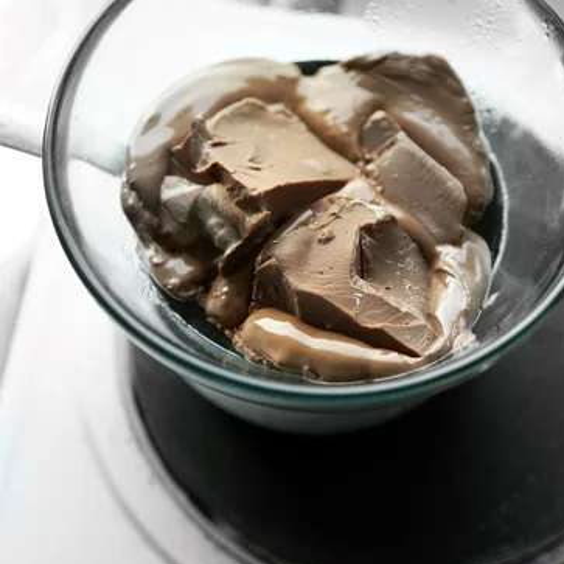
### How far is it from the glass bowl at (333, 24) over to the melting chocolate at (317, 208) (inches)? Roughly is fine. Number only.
4

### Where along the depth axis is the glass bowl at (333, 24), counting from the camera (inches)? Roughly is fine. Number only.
25

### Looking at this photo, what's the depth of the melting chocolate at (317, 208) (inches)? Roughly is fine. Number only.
22

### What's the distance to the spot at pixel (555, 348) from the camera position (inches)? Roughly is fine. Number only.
23

